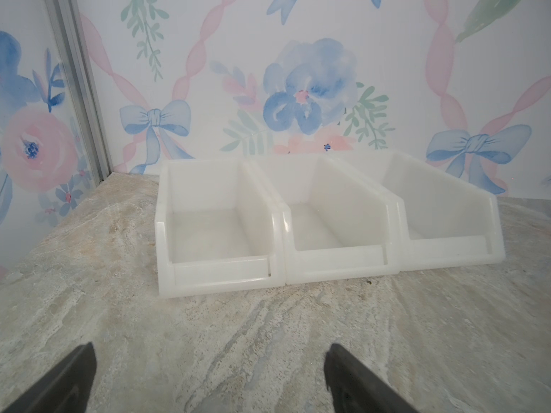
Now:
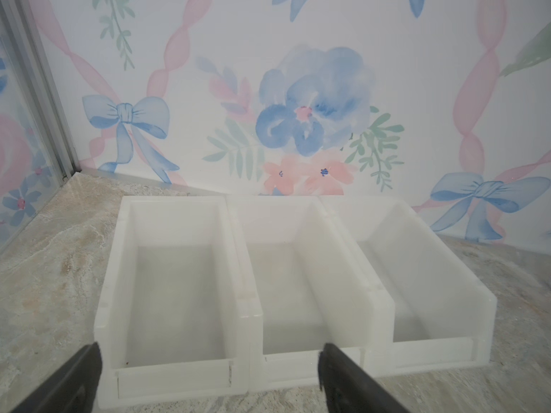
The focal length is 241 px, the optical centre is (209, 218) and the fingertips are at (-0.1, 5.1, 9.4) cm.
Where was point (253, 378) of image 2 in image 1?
[289, 270]
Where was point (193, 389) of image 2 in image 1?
[238, 279]
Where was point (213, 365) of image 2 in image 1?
[253, 260]
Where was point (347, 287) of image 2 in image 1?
[361, 204]
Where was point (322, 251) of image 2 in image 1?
[335, 190]
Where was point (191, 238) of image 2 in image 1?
[218, 200]
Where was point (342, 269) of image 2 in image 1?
[354, 192]
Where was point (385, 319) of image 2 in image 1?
[399, 216]
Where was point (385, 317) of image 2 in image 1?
[399, 214]
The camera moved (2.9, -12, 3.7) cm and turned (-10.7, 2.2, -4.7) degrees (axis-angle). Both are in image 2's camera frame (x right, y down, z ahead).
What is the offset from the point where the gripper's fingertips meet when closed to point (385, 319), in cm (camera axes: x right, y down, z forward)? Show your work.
Same point in image 1: (399, 216)
Lens distortion: small
With the camera's turn undone = (399, 216) rotated by (10.7, -2.2, 4.7) degrees = (388, 186)
Disparity in y = 186 - 319 = -133 px
Pixels from centre = 186 - 218 = -32 px
Depth = (focal length · move down - pixels from centre · move ahead) / disparity = (241 · (-12) - (-32) · 3.7) / (-133) = (-2892 - (-118.4)) / (-133) = -2773.6 / (-133) = 20.9 cm
Right of the camera ≈ 15.4 cm
Down from the camera ≈ 8.1 cm
Offset = (right, down, depth) - fingertips = (15.4, 8.1, 20.9) - (-0.1, 5.1, 9.4) = (15.5, 3.0, 11.5) cm
Between the fingers? no
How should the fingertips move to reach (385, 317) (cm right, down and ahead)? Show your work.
Same point in image 1: (399, 214)
Lens distortion: small
With the camera's turn undone = (399, 214) rotated by (10.7, -2.2, 4.7) degrees = (389, 184)
Disparity in y = 184 - 317 = -133 px
Pixels from centre = 184 - 218 = -34 px
Depth = (focal length · move down - pixels from centre · move ahead) / disparity = (241 · (-12) - (-34) · 3.7) / (-133) = (-2892 - (-125.8)) / (-133) = -2766.2 / (-133) = 20.8 cm
Right of the camera ≈ 15.3 cm
Down from the camera ≈ 7.9 cm
Offset = (right, down, depth) - fingertips = (15.3, 7.9, 20.8) - (-0.1, 5.1, 9.4) = (15.4, 2.8, 11.4) cm
Between the fingers? no
